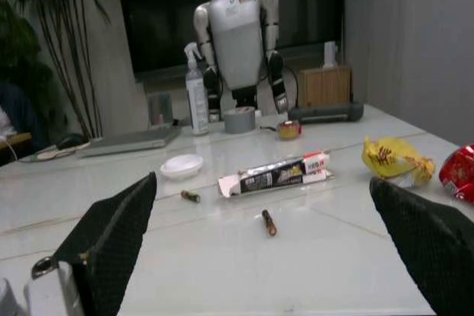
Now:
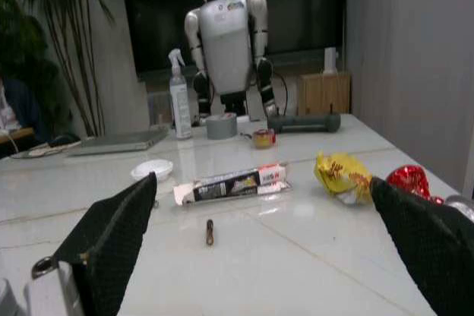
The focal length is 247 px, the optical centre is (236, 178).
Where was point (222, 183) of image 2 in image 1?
[269, 173]
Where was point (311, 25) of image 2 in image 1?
[310, 20]
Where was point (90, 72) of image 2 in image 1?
[85, 74]
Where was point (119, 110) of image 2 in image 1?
[116, 112]
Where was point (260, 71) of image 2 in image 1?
[272, 64]
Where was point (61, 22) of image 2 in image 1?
[55, 23]
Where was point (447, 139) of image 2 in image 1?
[467, 124]
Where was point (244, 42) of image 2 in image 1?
[255, 36]
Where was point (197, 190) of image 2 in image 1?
[243, 181]
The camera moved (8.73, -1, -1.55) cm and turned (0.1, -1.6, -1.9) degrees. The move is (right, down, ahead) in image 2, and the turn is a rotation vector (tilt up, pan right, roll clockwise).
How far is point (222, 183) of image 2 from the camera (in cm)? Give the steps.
In image 1: (269, 173)
Lens distortion: small
Corrected for the turn = (269, 173) rotated by (-0.1, 1.6, 1.9) degrees = (276, 175)
Shift in x = 276 - 222 = 54 px
Pixels from centre = 276 - 236 = 40 px
Depth = (focal length * move right - pixels from centre * move ahead) / shift = (247 * 8.73 - 40 * (-1.55)) / 54 = (2156.31 - (-62)) / 54 = 2218.31 / 54 = 41.1 cm
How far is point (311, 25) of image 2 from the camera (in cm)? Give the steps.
In image 1: (310, 20)
Lens distortion: small, but non-square pixels can throw off triangulation
Depth by eye ~ 216.3 cm
